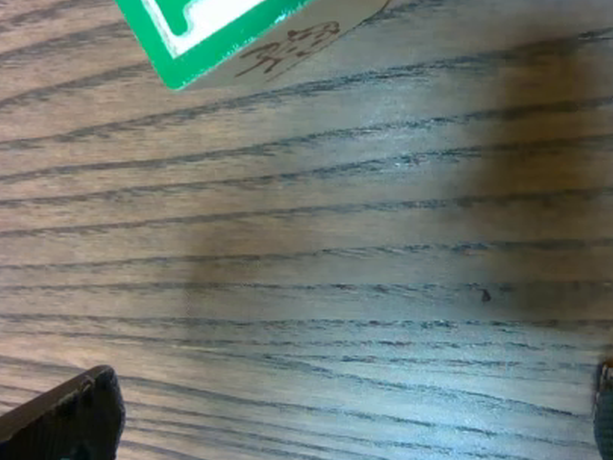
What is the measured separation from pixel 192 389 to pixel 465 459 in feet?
0.225

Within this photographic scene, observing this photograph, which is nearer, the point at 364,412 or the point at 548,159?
the point at 548,159

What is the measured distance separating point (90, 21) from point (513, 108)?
89mm

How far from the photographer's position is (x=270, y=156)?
10.3 cm

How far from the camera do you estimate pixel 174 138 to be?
0.357ft

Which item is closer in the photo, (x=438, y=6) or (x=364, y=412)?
(x=438, y=6)

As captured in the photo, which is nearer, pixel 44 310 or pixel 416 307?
pixel 416 307

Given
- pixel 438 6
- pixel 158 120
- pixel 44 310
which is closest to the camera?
pixel 438 6

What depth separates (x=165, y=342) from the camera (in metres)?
0.128

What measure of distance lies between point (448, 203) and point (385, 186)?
0.50 inches

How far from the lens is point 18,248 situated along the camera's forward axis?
13.4 cm

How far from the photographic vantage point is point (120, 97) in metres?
0.110

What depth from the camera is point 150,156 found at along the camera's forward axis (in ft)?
0.369

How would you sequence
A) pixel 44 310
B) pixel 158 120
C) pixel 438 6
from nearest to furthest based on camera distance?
pixel 438 6, pixel 158 120, pixel 44 310

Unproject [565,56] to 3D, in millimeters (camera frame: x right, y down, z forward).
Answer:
(44, -29, 78)

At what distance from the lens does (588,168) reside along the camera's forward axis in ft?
0.269

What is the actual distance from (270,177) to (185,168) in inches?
0.79

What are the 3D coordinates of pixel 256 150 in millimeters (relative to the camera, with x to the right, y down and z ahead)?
(-10, -17, 103)

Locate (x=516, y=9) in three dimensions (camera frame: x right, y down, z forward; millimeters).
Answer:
(36, -37, 78)

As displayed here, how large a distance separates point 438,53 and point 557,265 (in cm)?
4.6

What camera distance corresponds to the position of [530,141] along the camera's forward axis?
8.4cm

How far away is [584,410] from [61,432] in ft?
0.316

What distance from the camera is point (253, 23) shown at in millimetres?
63
